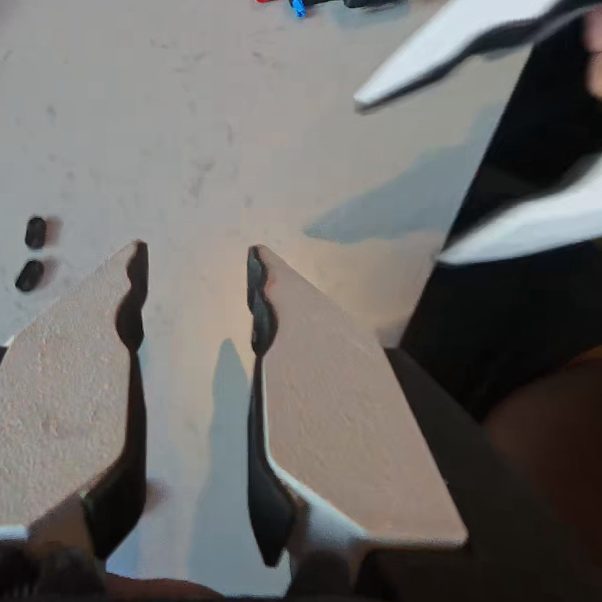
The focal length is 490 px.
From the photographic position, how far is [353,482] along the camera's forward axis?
73mm

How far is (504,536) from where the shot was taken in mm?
70

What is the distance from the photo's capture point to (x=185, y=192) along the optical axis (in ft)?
0.720

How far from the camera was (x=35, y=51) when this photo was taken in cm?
22.8

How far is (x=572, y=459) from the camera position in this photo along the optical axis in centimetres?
23.1

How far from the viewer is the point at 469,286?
33.5 cm

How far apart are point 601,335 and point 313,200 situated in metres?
0.207

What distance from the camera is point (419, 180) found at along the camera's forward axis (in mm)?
244

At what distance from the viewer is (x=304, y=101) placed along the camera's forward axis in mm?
248

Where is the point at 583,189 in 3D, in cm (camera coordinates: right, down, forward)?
(7.4, -3.1, 15.5)

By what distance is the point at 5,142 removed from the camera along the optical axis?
209 mm

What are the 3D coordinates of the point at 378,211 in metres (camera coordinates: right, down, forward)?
(0.032, -0.041, 0.235)

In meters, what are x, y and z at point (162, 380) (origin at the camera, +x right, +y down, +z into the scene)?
(-0.057, 0.032, 0.191)
